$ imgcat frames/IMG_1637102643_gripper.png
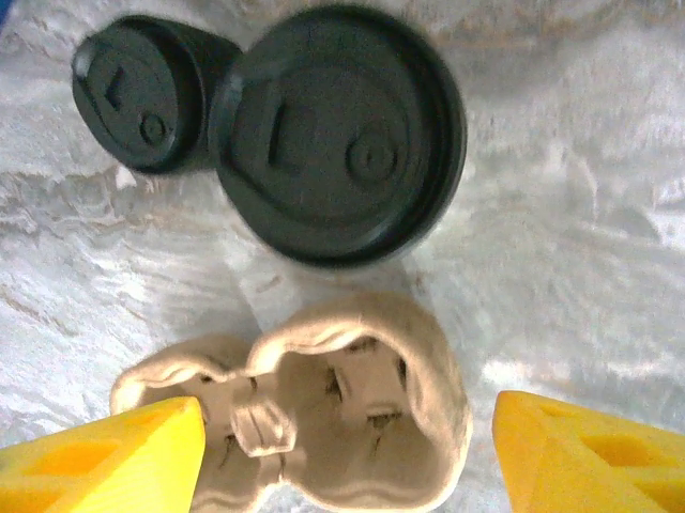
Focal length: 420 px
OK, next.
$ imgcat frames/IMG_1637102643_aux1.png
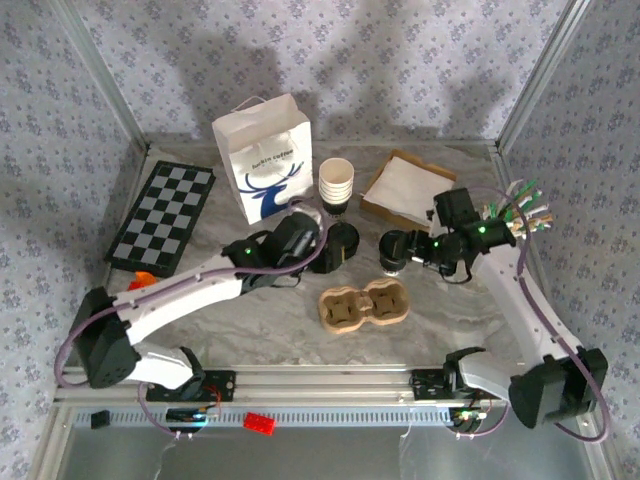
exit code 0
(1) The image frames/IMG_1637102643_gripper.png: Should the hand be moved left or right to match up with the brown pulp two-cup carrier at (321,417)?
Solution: left
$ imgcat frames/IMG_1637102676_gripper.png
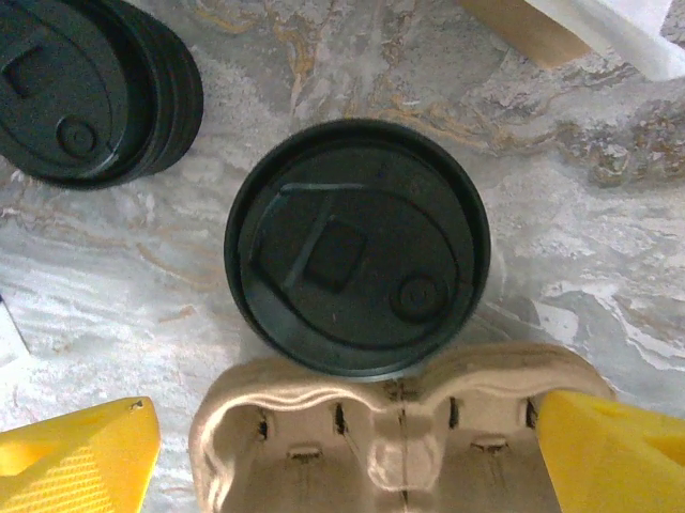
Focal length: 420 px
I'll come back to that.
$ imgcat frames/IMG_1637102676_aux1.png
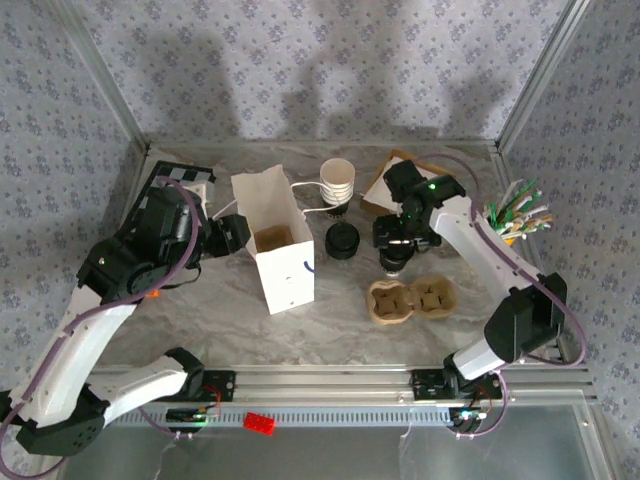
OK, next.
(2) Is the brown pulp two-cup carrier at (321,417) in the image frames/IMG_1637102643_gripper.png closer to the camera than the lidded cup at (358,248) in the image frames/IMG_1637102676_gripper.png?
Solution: no
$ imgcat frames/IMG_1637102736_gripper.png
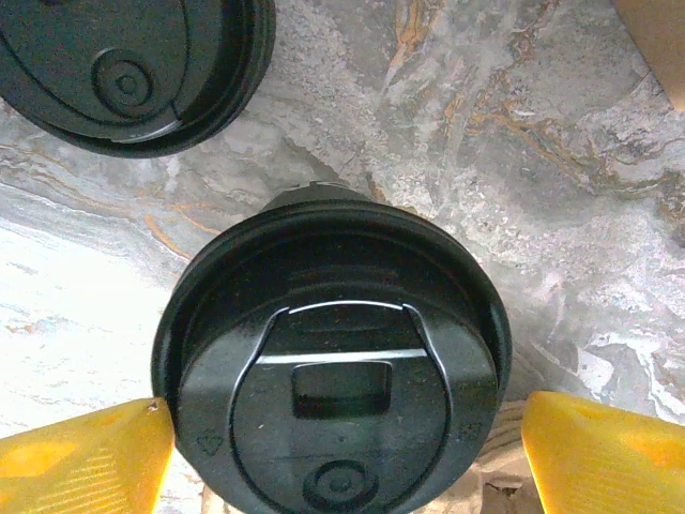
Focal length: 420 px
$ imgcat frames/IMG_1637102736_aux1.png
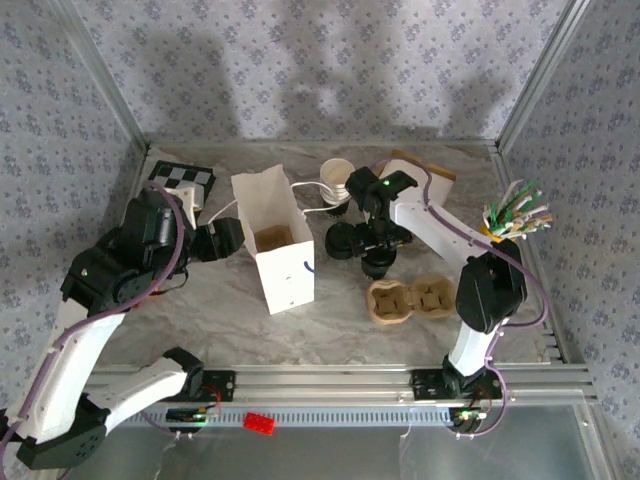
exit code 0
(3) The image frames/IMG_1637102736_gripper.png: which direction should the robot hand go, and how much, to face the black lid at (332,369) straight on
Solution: 0.1 inches to the left, 0.7 inches up
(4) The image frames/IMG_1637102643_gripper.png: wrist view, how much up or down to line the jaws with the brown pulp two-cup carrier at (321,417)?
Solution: 4.5 inches down
